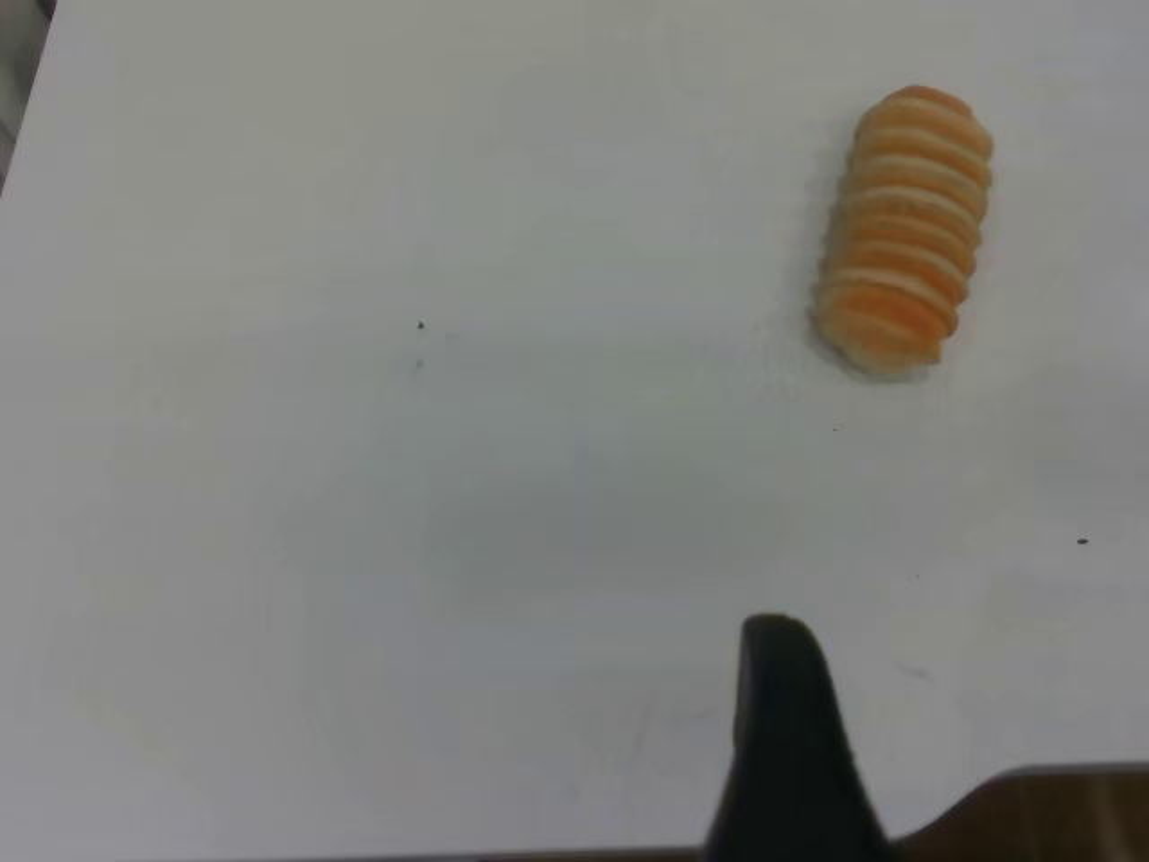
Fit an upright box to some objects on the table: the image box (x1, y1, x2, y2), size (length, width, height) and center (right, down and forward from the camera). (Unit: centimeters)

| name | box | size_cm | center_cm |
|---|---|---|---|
| orange ridged bread roll | [813, 86, 993, 374] | [13.9, 6.1, 4.3] | [14.6, -8.9, 49.1] |

